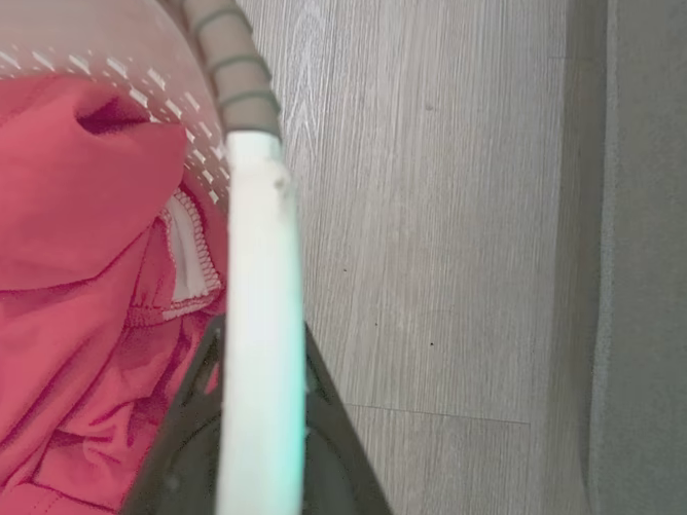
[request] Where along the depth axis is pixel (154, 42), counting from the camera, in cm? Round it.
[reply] About 13 centimeters
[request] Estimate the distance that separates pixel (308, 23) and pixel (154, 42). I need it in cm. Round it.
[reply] About 40 centimeters
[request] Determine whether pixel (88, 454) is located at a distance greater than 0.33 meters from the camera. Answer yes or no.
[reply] No
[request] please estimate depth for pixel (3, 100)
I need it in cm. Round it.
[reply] About 14 centimeters
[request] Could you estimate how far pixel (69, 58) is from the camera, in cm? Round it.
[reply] About 14 centimeters
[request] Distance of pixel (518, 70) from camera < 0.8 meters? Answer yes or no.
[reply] Yes
